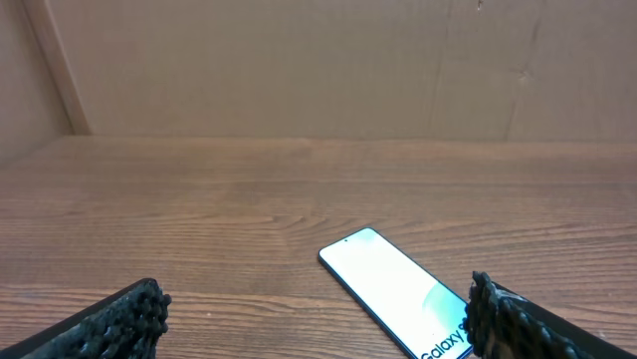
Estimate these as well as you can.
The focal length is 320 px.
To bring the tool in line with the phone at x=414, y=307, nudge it right.
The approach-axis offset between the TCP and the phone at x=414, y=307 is 131 mm.
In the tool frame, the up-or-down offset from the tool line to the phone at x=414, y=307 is 149 mm down.
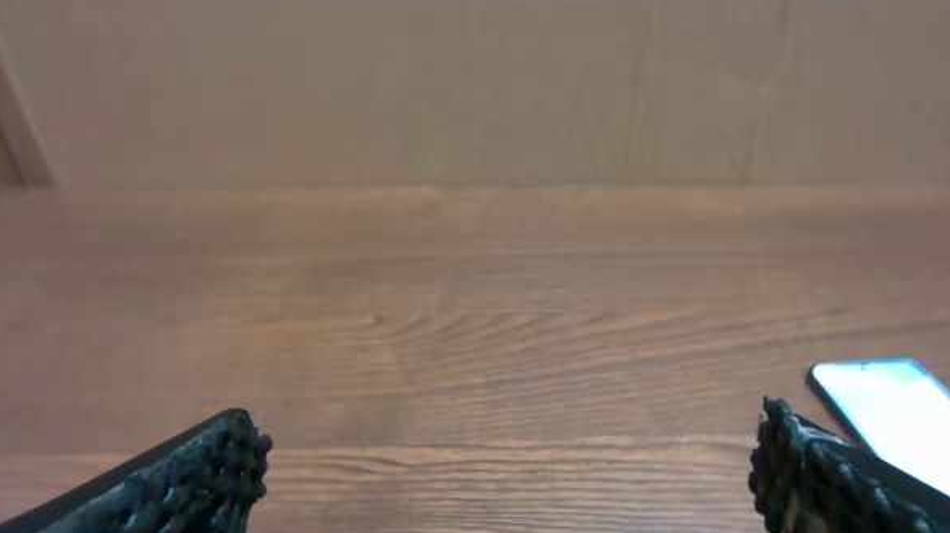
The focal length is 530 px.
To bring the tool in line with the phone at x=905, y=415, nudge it right.
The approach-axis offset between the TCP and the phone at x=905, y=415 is 168 mm.
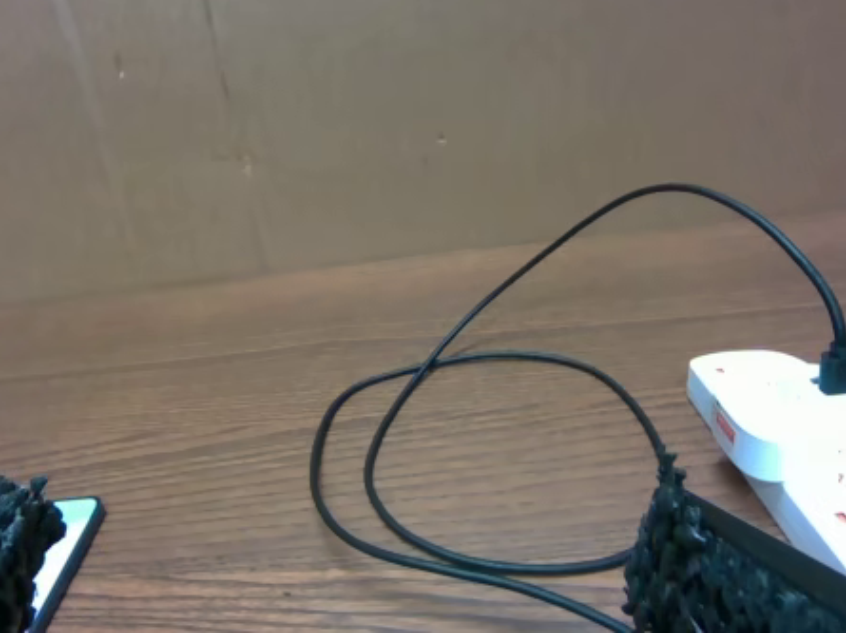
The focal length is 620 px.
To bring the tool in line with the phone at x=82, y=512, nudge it left.
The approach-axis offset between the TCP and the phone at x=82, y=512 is 200 mm.
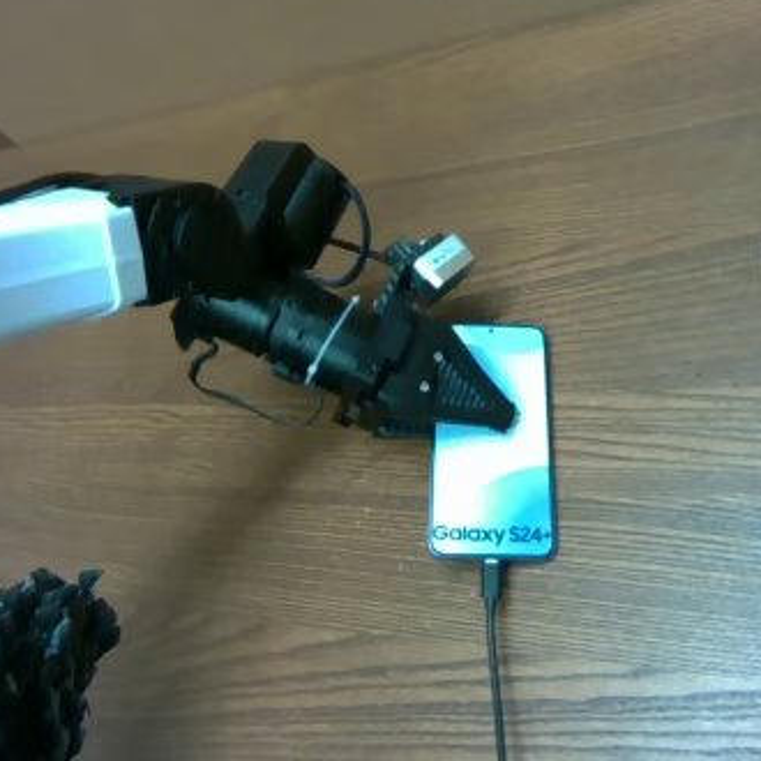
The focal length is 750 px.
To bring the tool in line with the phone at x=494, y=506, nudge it right.
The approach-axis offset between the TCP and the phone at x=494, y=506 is 303 mm.
